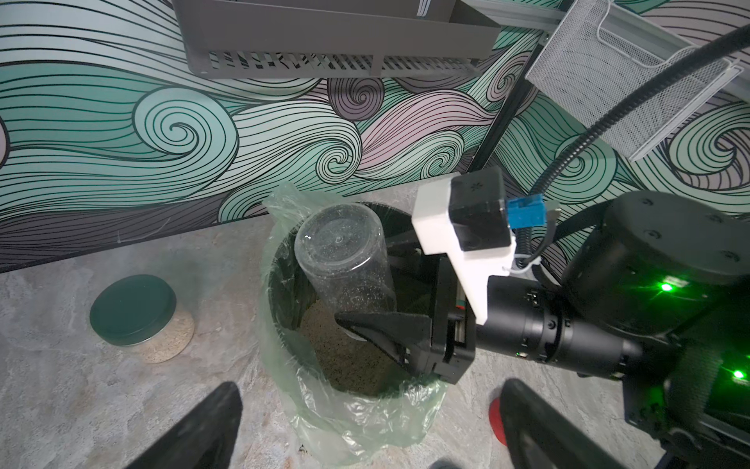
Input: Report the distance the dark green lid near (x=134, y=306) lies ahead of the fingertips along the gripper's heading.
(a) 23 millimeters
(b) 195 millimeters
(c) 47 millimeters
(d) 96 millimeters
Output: b
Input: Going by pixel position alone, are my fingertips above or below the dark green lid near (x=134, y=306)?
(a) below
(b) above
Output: a
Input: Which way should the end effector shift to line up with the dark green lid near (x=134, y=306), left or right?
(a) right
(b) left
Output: b
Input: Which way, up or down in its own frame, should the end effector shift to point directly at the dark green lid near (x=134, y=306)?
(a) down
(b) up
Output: a
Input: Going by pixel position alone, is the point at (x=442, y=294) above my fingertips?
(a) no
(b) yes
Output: b
